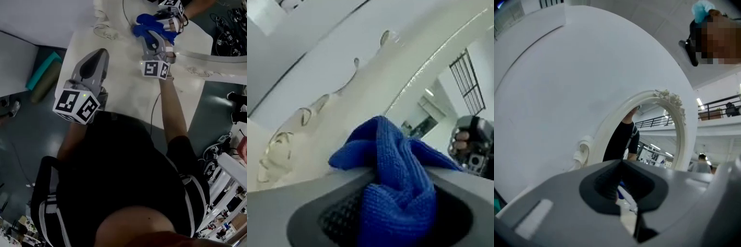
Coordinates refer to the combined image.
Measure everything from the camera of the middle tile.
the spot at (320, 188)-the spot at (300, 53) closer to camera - The spot at (320, 188)
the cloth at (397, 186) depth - 8.6 cm
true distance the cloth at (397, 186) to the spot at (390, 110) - 10.3 cm
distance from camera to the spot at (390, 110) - 17.8 cm
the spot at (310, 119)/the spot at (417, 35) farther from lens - The spot at (310, 119)
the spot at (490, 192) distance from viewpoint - 6.4 cm
